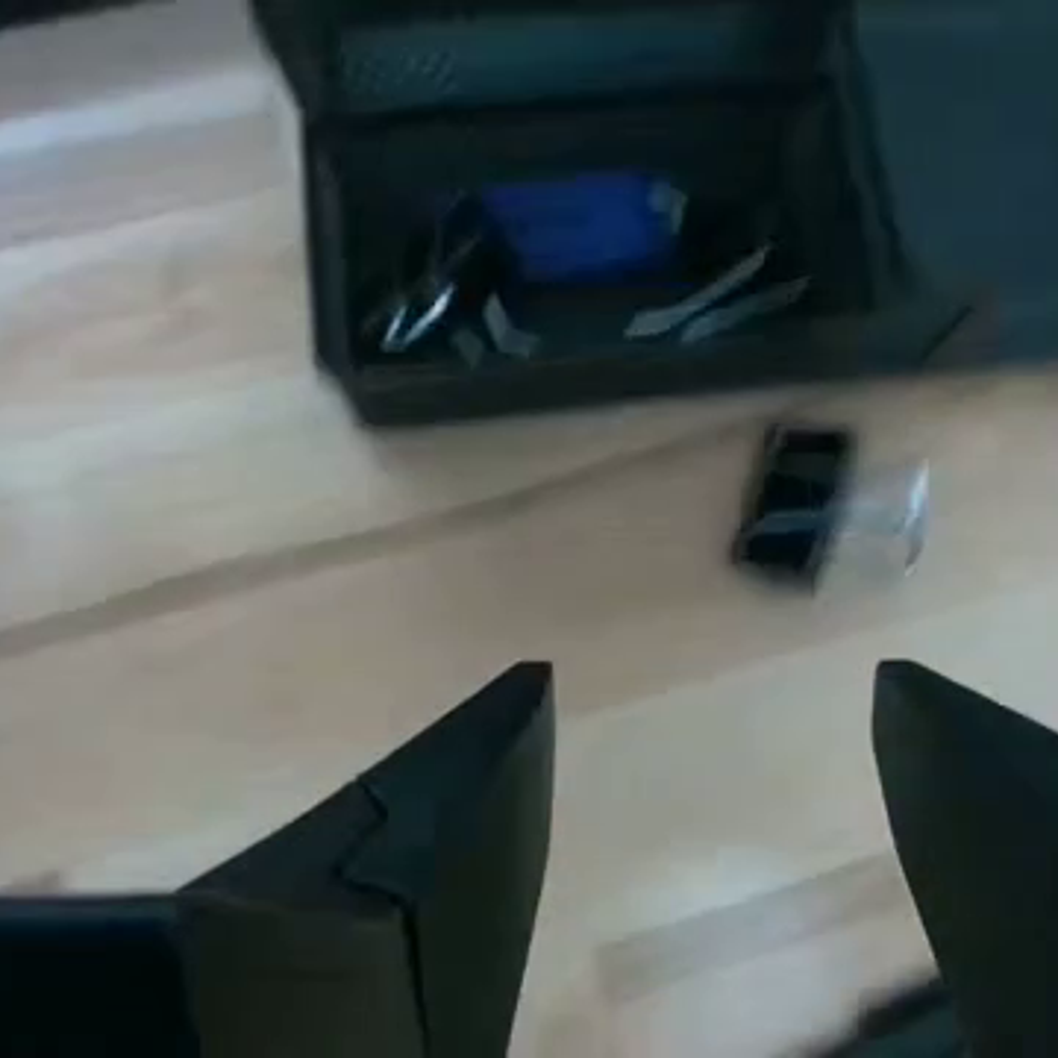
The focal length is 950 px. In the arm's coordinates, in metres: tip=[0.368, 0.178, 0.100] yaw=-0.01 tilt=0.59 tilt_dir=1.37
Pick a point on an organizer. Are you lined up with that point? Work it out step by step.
Organizer: pixel (1056, 177)
Spot straight below the gripper: (627, 730)
Error right in the picture: about 0.101 m
Error up in the picture: about 0.127 m
Picture right, in the arm's axes = (cos(yaw), sin(yaw)) = (cos(-0.01), sin(-0.01)) = (1.000, -0.010)
Picture up, in the arm's axes = (-sin(yaw), cos(yaw)) = (0.010, 1.000)
Move = error right * picture right + error up * picture up = 0.101 * (1.000, -0.010) + 0.127 * (0.010, 1.000) = (0.102, 0.126) m
Target = tip + move = (0.368, 0.178) + (0.102, 0.126) = (0.470, 0.304) m
Length of the move = sqrt(0.102^2 + 0.126^2) = 0.162 m
Lined up (within 0.02 m)? 0.162 >= 0.02, so no
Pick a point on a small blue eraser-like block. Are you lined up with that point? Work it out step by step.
Small blue eraser-like block: pixel (586, 224)
Spot straight below the gripper: (627, 730)
Error right in the picture: about -0.011 m
Error up in the picture: about 0.104 m
Picture right, in the arm's axes = (cos(yaw), sin(yaw)) = (cos(-0.01), sin(-0.01)) = (1.000, -0.010)
Picture up, in the arm's axes = (-sin(yaw), cos(yaw)) = (0.010, 1.000)
Move = error right * picture right + error up * picture up = -0.011 * (1.000, -0.010) + 0.104 * (0.010, 1.000) = (-0.010, 0.104) m
Target = tip + move = (0.368, 0.178) + (-0.010, 0.104) = (0.358, 0.282) m
Length of the move = sqrt((-0.010)^2 + 0.104^2) = 0.104 m
Lined up (within 0.02 m)? 0.104 >= 0.02, so no
